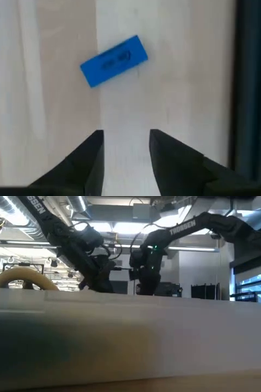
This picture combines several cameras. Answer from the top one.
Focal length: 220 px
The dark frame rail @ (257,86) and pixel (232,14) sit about 5.4 cm from each other.
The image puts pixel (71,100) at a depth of 17.0 cm.
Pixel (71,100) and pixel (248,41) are 13.3 cm apart.
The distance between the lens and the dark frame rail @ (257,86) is 15.7 cm.
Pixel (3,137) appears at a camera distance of 17.3 cm.
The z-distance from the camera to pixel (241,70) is 15.9 cm.
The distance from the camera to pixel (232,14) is 16.3 cm.
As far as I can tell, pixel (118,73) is 16.2 cm from the camera.
